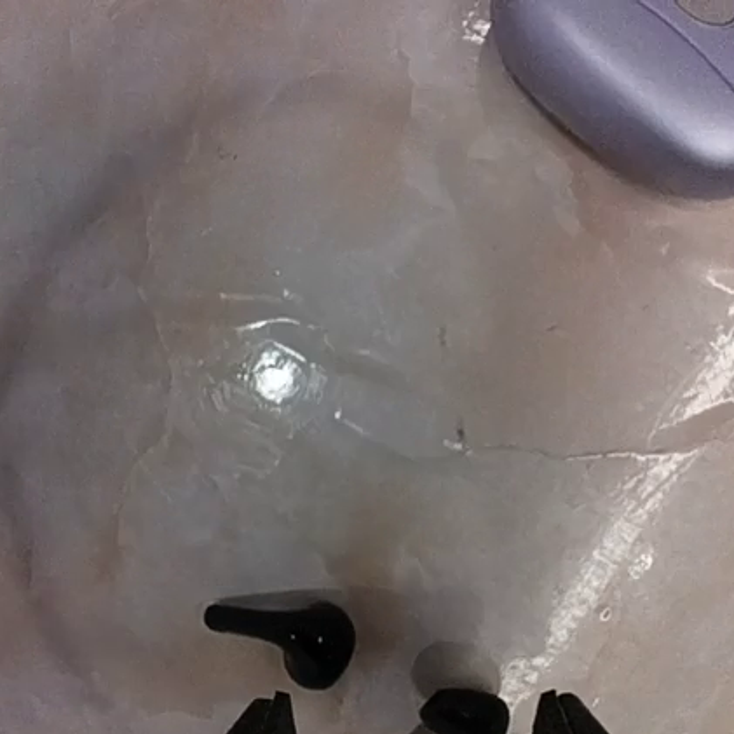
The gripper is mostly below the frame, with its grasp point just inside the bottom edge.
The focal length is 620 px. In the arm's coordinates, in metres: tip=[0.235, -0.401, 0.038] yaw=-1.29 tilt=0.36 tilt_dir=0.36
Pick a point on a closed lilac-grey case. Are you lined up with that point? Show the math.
Closed lilac-grey case: at (652, 88)
Going straight down, the gripper lands at: (417, 647)
Offset right in the picture ≈ 0.043 m
Offset up in the picture ≈ 0.104 m
Picture right, in the arm's axes = (cos(yaw), sin(yaw)) = (cos(-1.29), sin(-1.29)) = (0.277, -0.961)
Picture up, in the arm's axes = (-sin(yaw), cos(yaw)) = (0.961, 0.277)
Move = offset right * picture right + offset up * picture up = 0.043 * (0.277, -0.961) + 0.104 * (0.961, 0.277) = (0.112, -0.013) m
Target = tip + move = (0.235, -0.401) + (0.112, -0.013) = (0.347, -0.414) m
Distance to move = sqrt(0.112^2 + (-0.013)^2) = 0.113 m
Lined up (within 0.02 m)? 0.113 >= 0.02, so no
